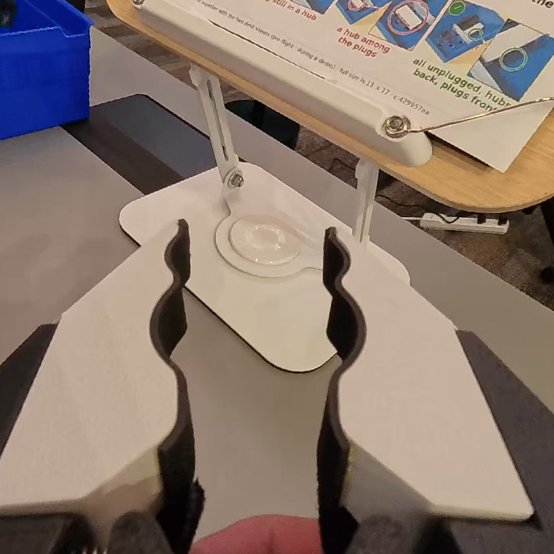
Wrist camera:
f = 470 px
- What's the depth of pixel (320,269) in this frame? (in m)
- I'd say 0.401 m.
- distance camera pixel (204,466)
(in m)
- About 0.276 m.
- From the camera, how far is pixel (527,321)? (in m)
- It's about 0.406 m away.
